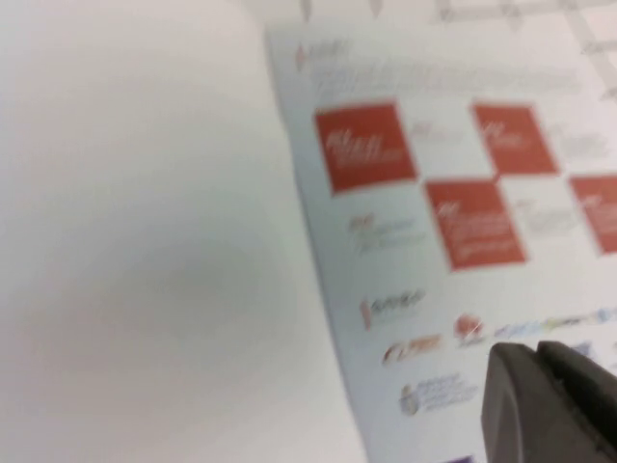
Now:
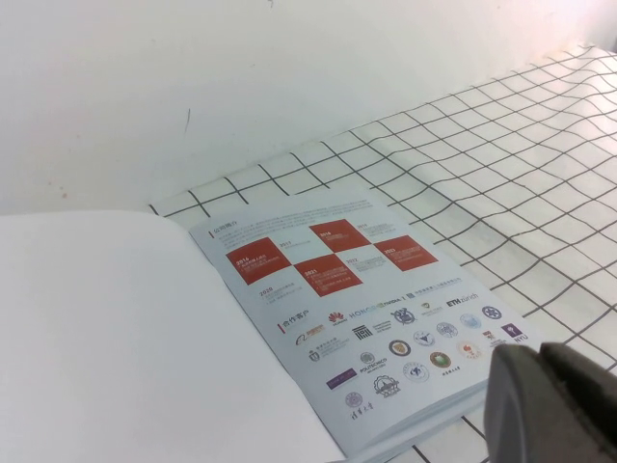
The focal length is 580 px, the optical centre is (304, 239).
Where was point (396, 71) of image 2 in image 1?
out of view
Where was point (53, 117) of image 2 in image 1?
out of view
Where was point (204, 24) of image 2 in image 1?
out of view
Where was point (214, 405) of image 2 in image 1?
out of view
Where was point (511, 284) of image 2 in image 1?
out of view
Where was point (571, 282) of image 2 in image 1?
out of view
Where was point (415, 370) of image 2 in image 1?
out of view
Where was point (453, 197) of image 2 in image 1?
out of view
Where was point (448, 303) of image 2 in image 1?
out of view
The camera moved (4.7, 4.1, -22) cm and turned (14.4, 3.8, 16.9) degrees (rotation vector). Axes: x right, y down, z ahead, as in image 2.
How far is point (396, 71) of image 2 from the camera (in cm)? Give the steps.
In image 1: out of view, so can't triangulate
Estimated depth ≈ 74.9 cm
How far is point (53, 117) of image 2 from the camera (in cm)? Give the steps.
In image 1: out of view, so can't triangulate
Estimated depth ≈ 51.1 cm
